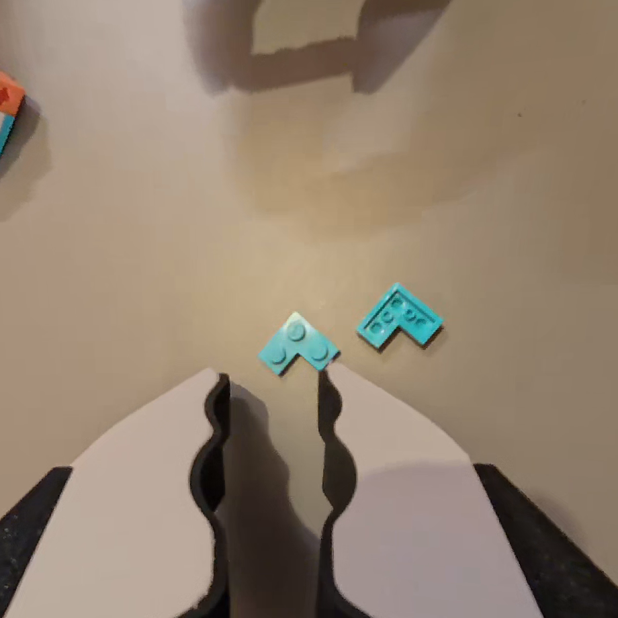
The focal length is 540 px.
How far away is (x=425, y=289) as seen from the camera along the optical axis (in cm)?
14.8

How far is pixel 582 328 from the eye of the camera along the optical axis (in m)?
0.142

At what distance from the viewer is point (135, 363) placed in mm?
153

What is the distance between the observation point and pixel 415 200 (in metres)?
0.154

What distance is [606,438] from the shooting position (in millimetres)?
135

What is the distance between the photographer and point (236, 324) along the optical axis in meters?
0.152

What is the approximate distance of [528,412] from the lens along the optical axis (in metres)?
0.139

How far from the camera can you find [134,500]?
0.266ft
